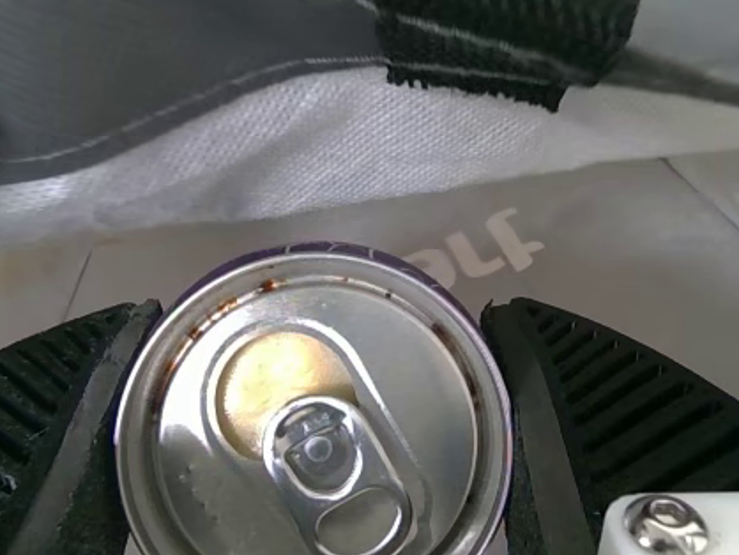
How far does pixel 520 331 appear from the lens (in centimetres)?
10.6

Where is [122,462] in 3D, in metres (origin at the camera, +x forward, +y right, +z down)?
(0.094, -0.033, 0.025)

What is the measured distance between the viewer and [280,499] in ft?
0.32

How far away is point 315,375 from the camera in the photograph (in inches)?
3.89

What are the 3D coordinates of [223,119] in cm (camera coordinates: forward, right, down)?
(10.2, -2.1, -2.3)

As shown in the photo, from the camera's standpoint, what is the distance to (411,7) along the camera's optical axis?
0.08 m

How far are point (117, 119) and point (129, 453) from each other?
0.151 ft

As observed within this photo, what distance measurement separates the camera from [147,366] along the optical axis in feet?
0.32

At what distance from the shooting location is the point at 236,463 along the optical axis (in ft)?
0.32

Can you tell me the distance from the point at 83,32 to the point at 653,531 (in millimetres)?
83

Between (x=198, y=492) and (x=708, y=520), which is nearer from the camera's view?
(x=708, y=520)

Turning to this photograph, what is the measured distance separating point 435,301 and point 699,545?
0.05 metres

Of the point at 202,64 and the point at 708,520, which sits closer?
the point at 708,520

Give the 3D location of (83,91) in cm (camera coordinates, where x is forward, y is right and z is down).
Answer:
(9.0, -3.7, -2.4)

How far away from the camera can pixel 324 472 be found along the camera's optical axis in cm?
9.6

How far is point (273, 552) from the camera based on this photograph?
97 mm

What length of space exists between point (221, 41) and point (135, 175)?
1.02 inches

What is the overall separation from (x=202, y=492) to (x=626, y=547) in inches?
2.33

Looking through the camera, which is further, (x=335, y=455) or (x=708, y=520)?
(x=335, y=455)

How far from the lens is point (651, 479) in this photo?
0.07 metres

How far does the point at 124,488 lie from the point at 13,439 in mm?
17
